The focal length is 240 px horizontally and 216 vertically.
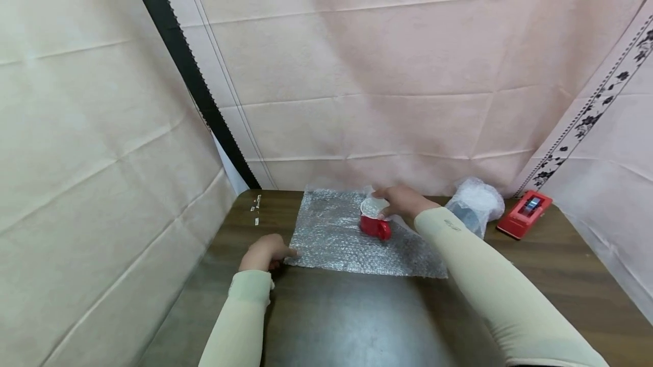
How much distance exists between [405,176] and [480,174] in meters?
0.20

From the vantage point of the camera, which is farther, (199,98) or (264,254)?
(199,98)

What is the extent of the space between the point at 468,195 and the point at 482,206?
4.4cm

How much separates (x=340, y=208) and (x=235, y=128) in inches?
15.66

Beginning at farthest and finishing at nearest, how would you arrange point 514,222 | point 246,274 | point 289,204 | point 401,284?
point 289,204 > point 514,222 > point 401,284 > point 246,274

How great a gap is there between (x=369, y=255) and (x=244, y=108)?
0.52 metres

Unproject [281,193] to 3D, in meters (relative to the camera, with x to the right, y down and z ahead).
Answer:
(-0.163, 0.038, 0.844)

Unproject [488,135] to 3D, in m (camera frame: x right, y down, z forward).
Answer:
(0.401, -0.135, 0.607)

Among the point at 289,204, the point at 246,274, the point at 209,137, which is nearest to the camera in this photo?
the point at 246,274

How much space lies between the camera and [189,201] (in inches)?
25.23

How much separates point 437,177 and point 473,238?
0.39 m

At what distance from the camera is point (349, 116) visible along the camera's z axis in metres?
0.62

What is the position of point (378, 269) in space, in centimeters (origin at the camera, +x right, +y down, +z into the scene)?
(12.4, 23.4, 59.5)

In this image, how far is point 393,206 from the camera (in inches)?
22.20

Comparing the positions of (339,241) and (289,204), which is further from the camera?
(289,204)

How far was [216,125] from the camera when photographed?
2.100 ft

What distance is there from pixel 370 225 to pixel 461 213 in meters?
0.25

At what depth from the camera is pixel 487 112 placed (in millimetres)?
565

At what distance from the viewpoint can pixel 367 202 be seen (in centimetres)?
64.6

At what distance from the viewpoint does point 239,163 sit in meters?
0.75

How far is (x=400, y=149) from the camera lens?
0.69m

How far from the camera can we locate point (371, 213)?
24.43 inches

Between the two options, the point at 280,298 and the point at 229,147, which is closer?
the point at 280,298
